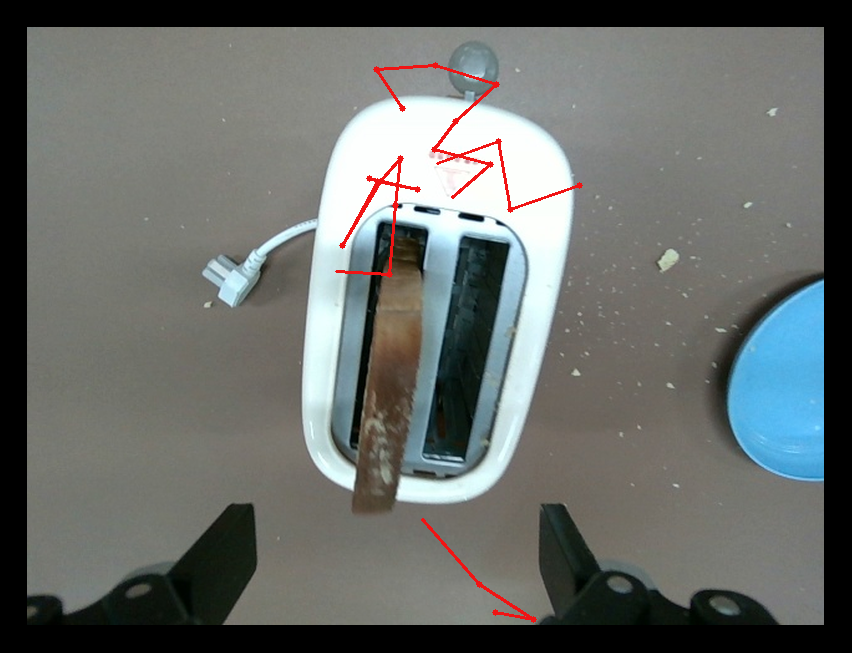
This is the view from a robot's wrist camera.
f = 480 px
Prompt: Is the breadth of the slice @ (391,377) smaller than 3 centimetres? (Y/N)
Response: Y

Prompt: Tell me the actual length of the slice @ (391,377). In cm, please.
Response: 13.7

